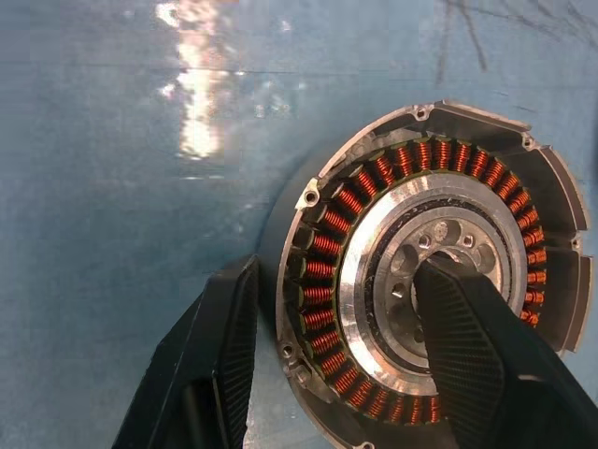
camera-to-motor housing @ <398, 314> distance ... 10.3 cm
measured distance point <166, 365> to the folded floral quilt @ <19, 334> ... folded floral quilt not found
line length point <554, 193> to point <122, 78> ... 13.5 cm
